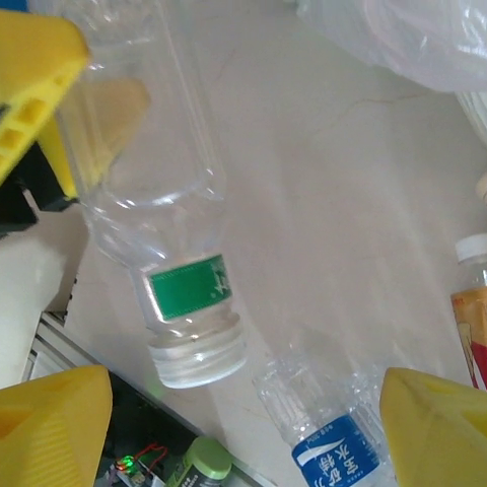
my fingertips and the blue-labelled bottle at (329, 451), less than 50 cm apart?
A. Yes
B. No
A
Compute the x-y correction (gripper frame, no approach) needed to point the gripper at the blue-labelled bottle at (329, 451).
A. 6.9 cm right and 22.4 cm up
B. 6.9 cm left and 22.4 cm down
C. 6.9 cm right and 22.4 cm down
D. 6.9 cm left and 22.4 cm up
C
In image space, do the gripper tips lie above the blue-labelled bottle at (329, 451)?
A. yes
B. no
A
